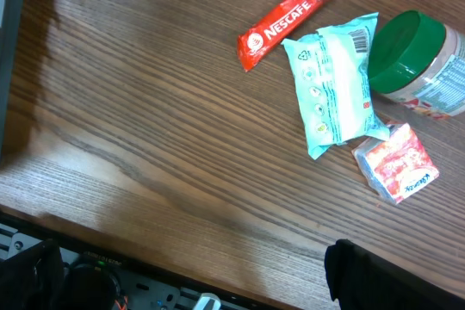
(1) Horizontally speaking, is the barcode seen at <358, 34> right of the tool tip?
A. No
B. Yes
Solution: B. Yes
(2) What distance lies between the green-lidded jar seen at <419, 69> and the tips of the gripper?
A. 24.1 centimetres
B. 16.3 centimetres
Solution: A. 24.1 centimetres
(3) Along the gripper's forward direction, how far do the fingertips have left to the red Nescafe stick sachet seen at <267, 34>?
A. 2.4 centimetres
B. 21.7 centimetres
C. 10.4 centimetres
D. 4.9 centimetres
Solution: B. 21.7 centimetres
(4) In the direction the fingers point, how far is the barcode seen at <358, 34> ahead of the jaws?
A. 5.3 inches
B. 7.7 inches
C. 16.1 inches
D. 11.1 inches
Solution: B. 7.7 inches
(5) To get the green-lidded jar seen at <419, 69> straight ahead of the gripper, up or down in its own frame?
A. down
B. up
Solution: B. up
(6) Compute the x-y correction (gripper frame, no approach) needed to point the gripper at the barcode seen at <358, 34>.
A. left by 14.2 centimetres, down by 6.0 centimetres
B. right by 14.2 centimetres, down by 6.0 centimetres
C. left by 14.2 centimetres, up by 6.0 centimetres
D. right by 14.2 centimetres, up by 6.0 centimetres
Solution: D. right by 14.2 centimetres, up by 6.0 centimetres
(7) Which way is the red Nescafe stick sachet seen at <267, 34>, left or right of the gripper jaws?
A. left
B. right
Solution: B. right
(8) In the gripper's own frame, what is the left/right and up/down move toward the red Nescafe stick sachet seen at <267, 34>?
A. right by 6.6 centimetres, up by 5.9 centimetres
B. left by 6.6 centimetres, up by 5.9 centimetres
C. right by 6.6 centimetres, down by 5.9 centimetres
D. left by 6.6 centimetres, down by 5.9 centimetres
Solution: A. right by 6.6 centimetres, up by 5.9 centimetres
